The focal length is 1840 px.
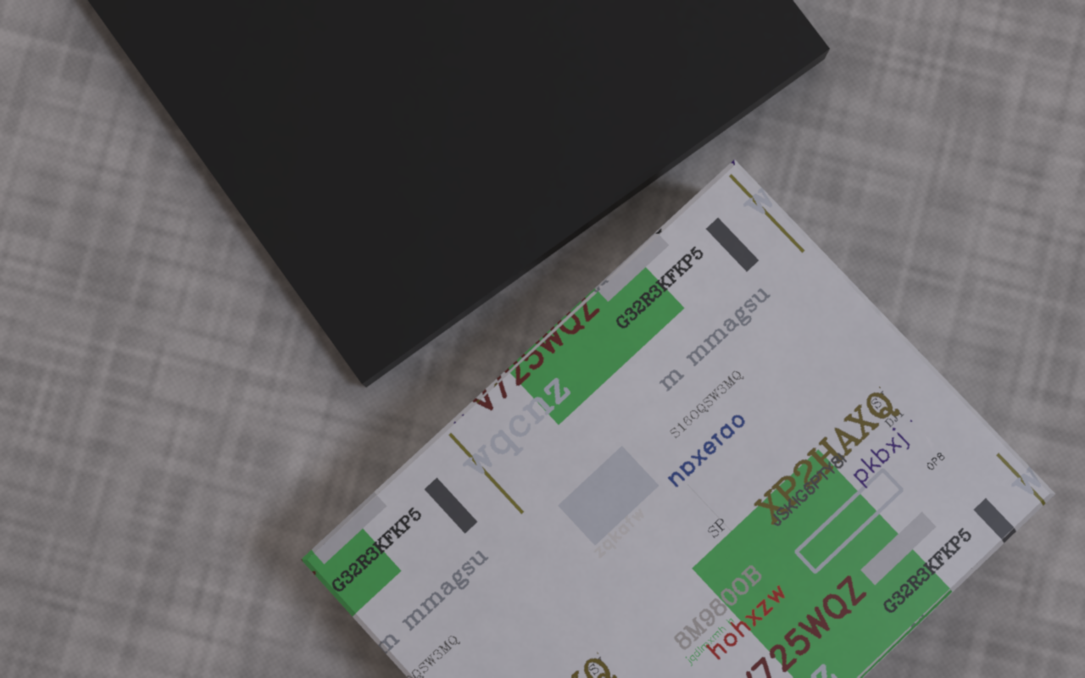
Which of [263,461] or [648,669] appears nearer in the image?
[648,669]

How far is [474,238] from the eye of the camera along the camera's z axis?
0.314m

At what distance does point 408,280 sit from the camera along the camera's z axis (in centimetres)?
31.3

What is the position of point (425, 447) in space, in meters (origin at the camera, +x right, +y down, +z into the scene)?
(-0.018, 0.017, 0.287)

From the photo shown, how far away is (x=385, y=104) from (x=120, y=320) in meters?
0.060

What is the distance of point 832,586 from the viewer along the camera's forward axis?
28.3 centimetres

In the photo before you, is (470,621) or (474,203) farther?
(474,203)

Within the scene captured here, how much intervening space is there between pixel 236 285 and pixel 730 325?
0.089m

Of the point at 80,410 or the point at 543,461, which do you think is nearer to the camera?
the point at 543,461

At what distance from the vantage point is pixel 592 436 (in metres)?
0.286

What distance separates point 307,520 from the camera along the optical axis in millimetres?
316

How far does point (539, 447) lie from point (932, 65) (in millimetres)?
102

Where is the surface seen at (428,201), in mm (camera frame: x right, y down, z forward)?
(-20, -24, 315)

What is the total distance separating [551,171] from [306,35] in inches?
1.92

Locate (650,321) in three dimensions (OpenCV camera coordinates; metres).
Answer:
(0.017, -0.003, 0.288)

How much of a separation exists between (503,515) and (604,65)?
83 millimetres

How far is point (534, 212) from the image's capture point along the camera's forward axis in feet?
1.032

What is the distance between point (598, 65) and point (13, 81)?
0.104 metres

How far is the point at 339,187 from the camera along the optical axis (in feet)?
1.035

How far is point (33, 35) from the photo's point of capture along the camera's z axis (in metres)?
0.326

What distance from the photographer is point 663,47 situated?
1.041 feet
